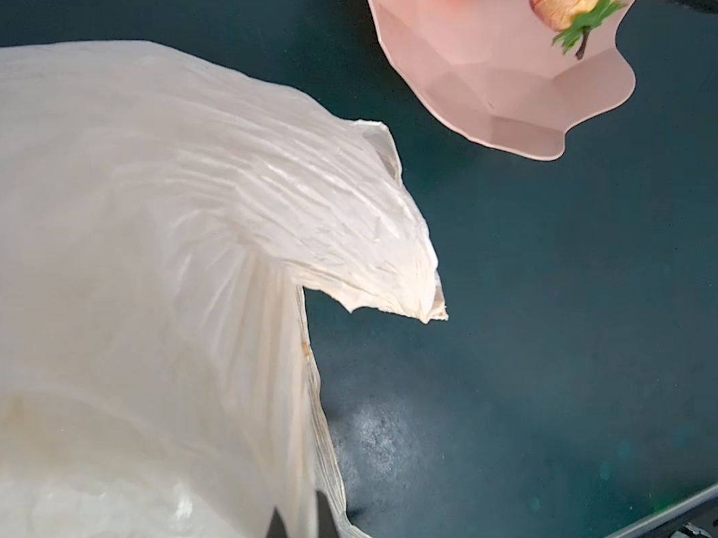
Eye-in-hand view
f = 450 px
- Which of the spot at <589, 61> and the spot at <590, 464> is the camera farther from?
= spot at <590, 464>
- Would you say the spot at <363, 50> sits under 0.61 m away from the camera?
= yes
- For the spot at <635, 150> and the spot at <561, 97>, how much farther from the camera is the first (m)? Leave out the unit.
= 0.106
